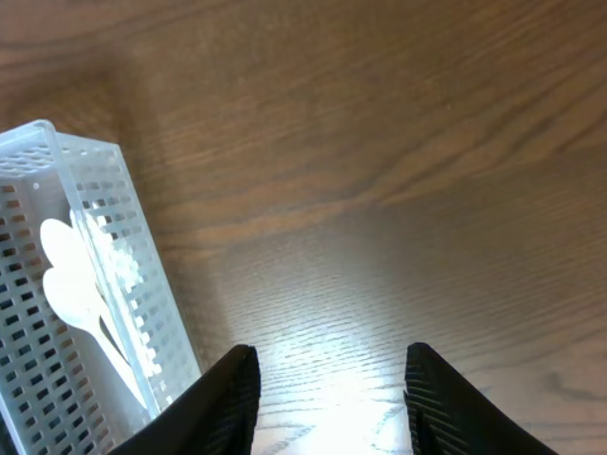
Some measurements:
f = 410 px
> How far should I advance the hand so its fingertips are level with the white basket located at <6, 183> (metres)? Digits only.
0.263
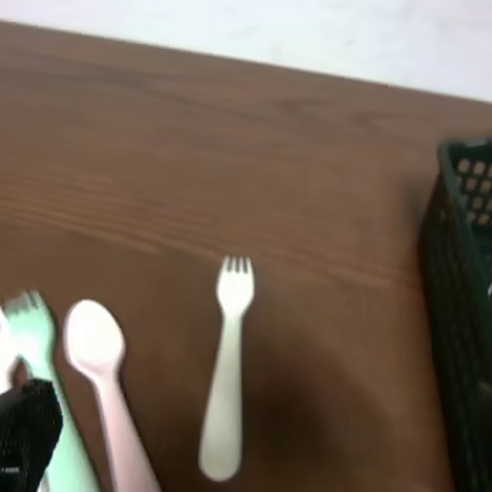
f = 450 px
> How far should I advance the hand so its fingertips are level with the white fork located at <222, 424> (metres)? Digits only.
0.113
